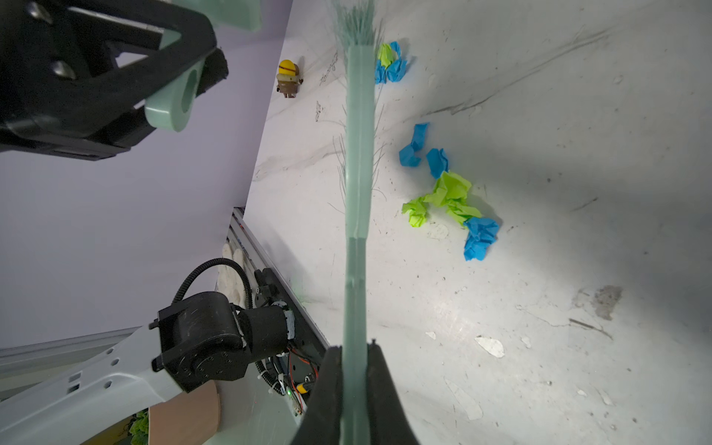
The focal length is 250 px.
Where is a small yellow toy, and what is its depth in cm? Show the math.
Location: (287, 75)
Endpoints: (276, 76), (302, 82)
Apparent size = √((302 − 276)² + (82 − 76)²) = 27 px
Real size ≈ 4.0 cm
Depth = focal length × real size ÷ apparent size = 250 × 4.0 ÷ 27 = 37.0 cm
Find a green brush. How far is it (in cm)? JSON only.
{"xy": [357, 102], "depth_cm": 9.1}
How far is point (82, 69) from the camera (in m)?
0.112
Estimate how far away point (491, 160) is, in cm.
18.6
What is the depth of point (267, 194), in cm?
45.2
